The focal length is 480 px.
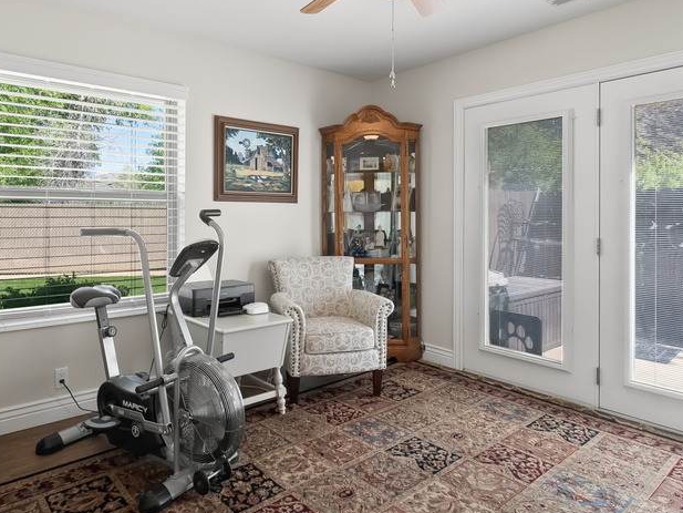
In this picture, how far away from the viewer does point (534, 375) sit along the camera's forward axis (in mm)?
3631

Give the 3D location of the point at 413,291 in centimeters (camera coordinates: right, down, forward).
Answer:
(59, 29, 422)

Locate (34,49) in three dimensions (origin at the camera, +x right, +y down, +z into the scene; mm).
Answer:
(-1825, -1230, 2575)

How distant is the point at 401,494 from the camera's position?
2.27m

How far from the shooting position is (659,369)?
3.09 meters

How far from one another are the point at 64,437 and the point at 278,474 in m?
1.20

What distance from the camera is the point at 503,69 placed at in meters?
3.66

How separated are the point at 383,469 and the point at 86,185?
2394 millimetres

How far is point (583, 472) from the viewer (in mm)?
2556

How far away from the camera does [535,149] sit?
353 centimetres

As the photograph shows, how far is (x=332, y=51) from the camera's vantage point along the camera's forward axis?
3.69 meters

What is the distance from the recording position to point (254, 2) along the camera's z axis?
2.80m

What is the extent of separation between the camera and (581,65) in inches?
129

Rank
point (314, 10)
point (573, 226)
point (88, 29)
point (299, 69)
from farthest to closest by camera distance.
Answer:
point (299, 69), point (573, 226), point (88, 29), point (314, 10)

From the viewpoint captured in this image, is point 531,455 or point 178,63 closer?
point 531,455

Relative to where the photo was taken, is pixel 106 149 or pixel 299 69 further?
pixel 299 69

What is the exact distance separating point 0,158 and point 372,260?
111 inches

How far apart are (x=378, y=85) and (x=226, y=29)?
1.80 meters

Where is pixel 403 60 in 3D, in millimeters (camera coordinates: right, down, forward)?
(501, -1664, 4009)

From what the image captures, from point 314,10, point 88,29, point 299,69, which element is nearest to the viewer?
point 314,10

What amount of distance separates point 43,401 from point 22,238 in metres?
0.99

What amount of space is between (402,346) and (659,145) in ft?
7.49
